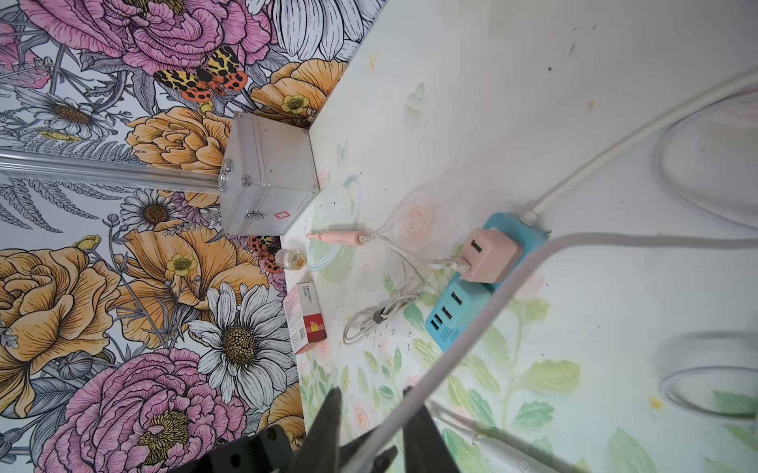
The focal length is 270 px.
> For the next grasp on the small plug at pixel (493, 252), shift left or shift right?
right
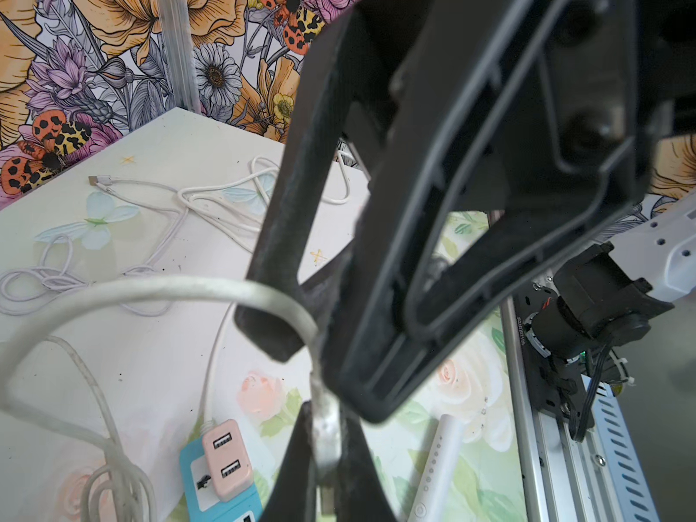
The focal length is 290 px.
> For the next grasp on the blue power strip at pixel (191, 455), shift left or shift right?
left
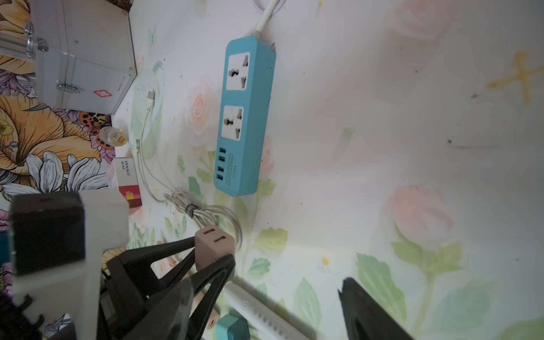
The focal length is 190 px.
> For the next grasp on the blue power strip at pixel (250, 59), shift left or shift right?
left
